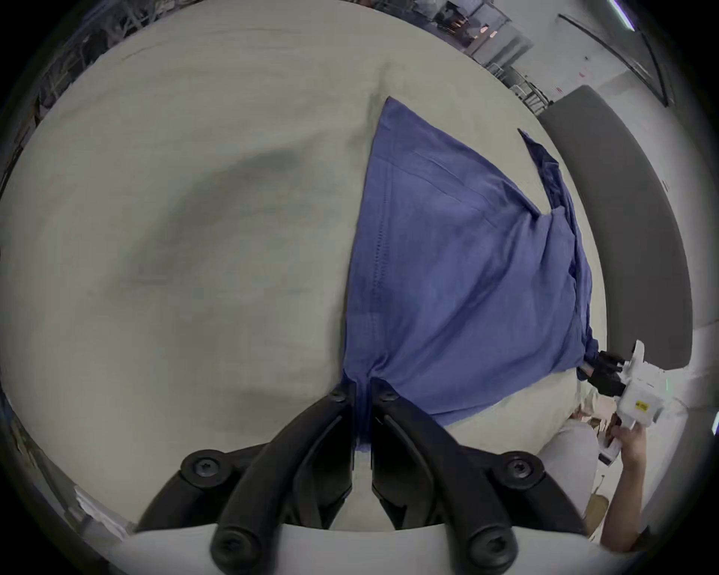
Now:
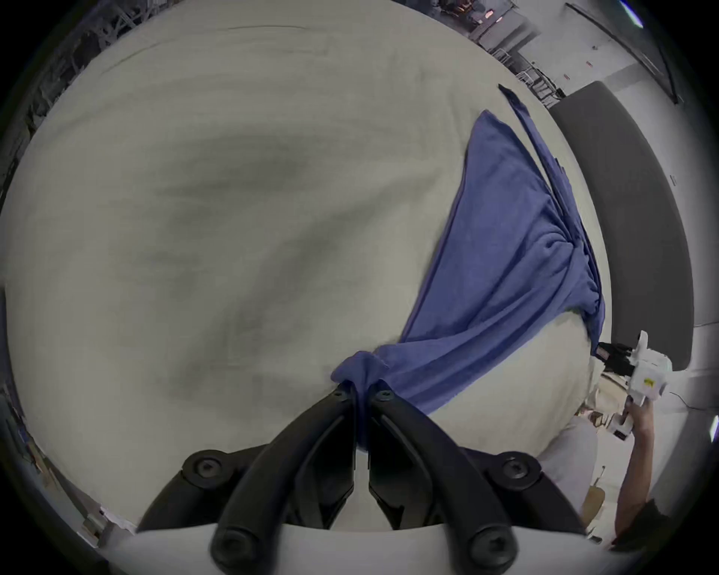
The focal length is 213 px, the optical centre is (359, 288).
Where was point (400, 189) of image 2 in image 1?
[342, 139]
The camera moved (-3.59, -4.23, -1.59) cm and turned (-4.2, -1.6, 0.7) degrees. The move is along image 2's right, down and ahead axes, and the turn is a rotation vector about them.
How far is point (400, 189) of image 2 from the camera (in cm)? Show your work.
In image 1: (342, 139)
Lens distortion: too large to triangulate
Depth by eye ≈ 12.7 cm
